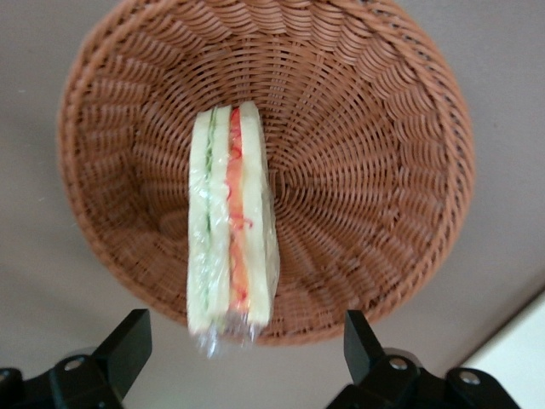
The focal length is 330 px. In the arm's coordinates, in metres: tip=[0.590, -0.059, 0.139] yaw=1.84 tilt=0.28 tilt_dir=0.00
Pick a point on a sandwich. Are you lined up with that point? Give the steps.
Sandwich: at (229, 230)
Going straight down, the gripper lands at: (260, 263)
Gap right in the image: about -0.020 m
Gap up in the image: about 0.018 m
Image right, in the arm's axes = (cos(yaw), sin(yaw)) = (cos(1.84), sin(1.84)) = (-0.266, 0.964)
Image up, in the arm's axes = (-sin(yaw), cos(yaw)) = (-0.964, -0.266)
Move = gap right * image right + gap up * image up = -0.020 * (-0.266, 0.964) + 0.018 * (-0.964, -0.266) = (-0.012, -0.024) m
Target = tip + move = (0.590, -0.059) + (-0.012, -0.024) = (0.578, -0.083) m
Length of the move = sqrt((-0.012)^2 + (-0.024)^2) = 0.027 m
Lined up (within 0.02 m)? 0.027 >= 0.02, so no
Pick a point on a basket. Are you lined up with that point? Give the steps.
Basket: at (366, 153)
Going straight down, the gripper lands at: (260, 263)
Gap right in the image: about 0.077 m
Gap up in the image: about 0.044 m
Image right, in the arm's axes = (cos(yaw), sin(yaw)) = (cos(1.84), sin(1.84)) = (-0.266, 0.964)
Image up, in the arm's axes = (-sin(yaw), cos(yaw)) = (-0.964, -0.266)
Move = gap right * image right + gap up * image up = 0.077 * (-0.266, 0.964) + 0.044 * (-0.964, -0.266) = (-0.063, 0.063) m
Target = tip + move = (0.590, -0.059) + (-0.063, 0.063) = (0.527, 0.004) m
Length of the move = sqrt((-0.063)^2 + 0.063^2) = 0.089 m
Lined up (within 0.02 m)? 0.089 >= 0.02, so no
